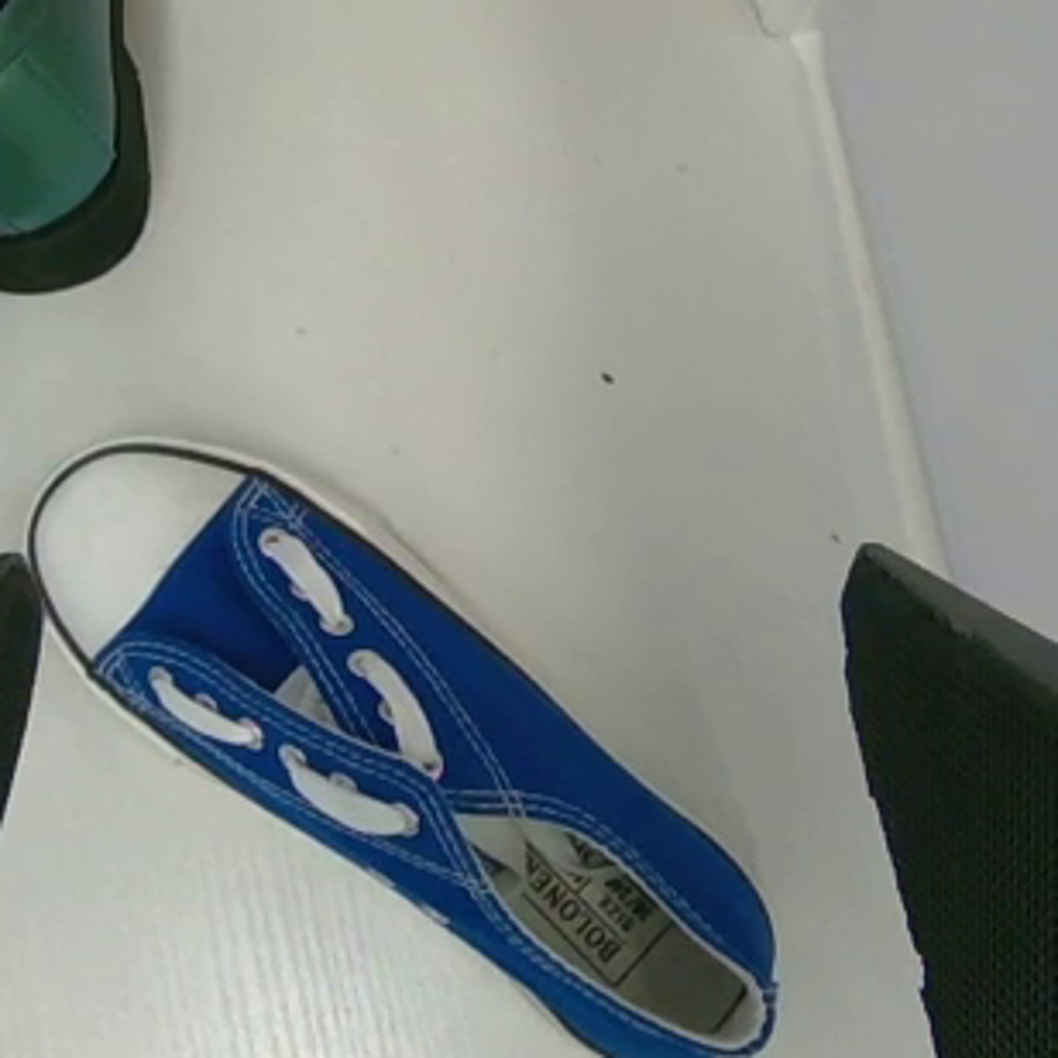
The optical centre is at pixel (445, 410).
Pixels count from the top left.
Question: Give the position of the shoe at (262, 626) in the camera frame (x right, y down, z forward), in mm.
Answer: (-52, 61, 381)

